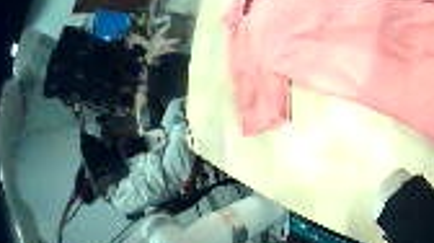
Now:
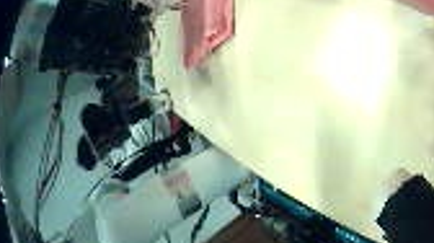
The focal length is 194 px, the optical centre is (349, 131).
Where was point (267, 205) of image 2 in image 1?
[292, 242]
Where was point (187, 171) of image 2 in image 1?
[238, 210]
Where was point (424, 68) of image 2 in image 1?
[401, 148]
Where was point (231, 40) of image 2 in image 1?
[287, 125]
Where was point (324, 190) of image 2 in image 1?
[345, 214]
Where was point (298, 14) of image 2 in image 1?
[337, 117]
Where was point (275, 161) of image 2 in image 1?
[314, 201]
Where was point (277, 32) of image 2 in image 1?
[323, 125]
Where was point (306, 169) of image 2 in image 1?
[337, 205]
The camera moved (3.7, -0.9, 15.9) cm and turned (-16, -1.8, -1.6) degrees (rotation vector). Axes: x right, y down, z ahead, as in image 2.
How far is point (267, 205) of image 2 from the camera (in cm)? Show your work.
Same point in image 1: (292, 242)
Lens distortion: too large to triangulate
Depth ~ 41.6 cm
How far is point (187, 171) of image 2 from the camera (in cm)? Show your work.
Same point in image 1: (238, 210)
Lens distortion: too large to triangulate
Depth ~ 27.3 cm
